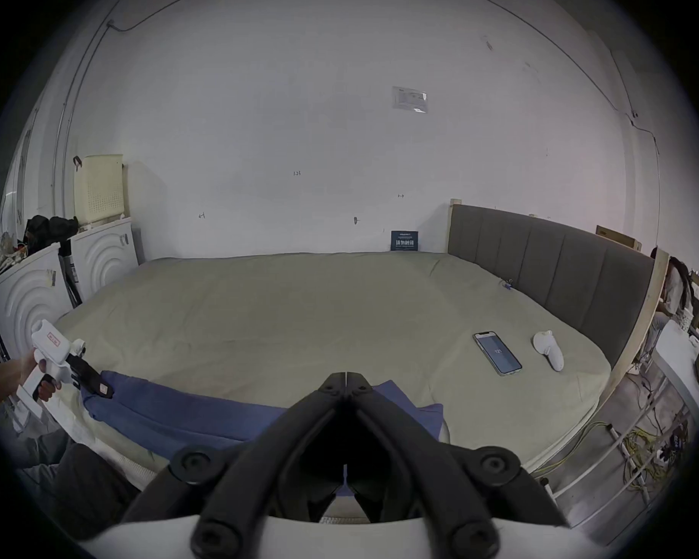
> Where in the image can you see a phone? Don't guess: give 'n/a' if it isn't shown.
(496, 352)
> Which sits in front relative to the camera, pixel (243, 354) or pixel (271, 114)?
pixel (243, 354)
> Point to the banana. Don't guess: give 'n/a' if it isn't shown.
n/a
